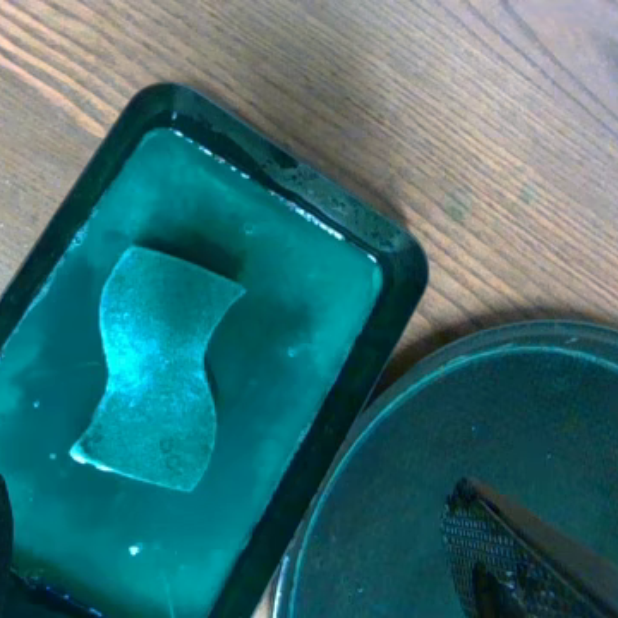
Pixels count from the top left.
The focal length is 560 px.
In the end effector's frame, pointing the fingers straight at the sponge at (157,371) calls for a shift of 37 millimetres to the left and 86 millimetres down.
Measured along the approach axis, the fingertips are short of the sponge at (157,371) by 178 millimetres.
